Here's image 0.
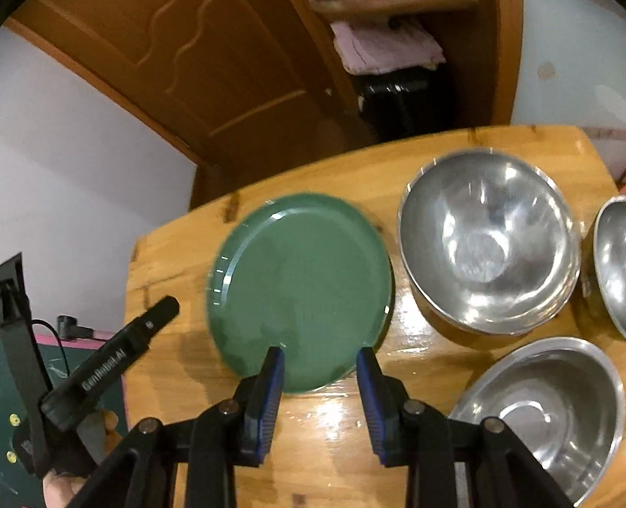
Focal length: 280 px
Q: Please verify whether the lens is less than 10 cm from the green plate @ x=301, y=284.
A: Nope
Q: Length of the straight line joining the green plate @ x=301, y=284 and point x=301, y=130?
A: Roughly 123.0 cm
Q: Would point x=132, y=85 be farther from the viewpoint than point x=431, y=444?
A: Yep
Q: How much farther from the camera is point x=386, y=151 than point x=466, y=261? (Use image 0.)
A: Roughly 9.1 cm
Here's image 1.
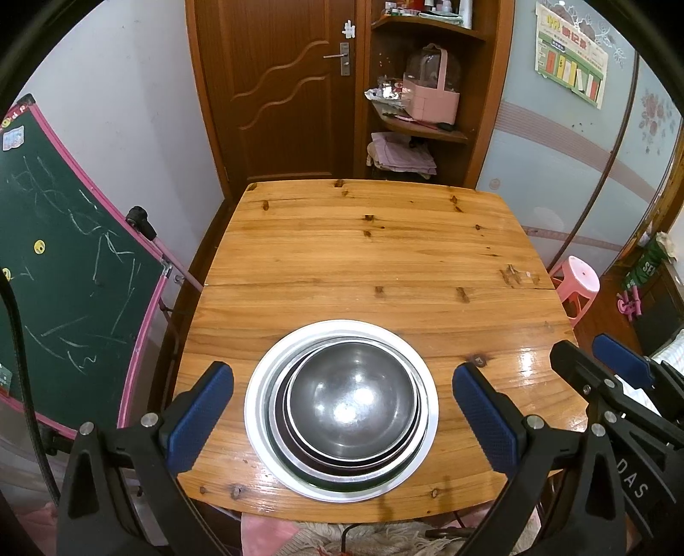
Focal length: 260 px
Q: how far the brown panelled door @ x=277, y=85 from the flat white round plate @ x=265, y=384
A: Roughly 141.9 cm
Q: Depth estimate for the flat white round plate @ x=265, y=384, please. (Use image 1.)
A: Roughly 29.6 cm
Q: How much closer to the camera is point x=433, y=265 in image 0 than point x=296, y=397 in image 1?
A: 5.9 cm
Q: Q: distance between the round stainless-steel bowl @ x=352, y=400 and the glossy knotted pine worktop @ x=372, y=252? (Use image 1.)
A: Roughly 28.9 cm
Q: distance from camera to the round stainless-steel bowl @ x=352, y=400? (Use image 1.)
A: Roughly 21.7 cm
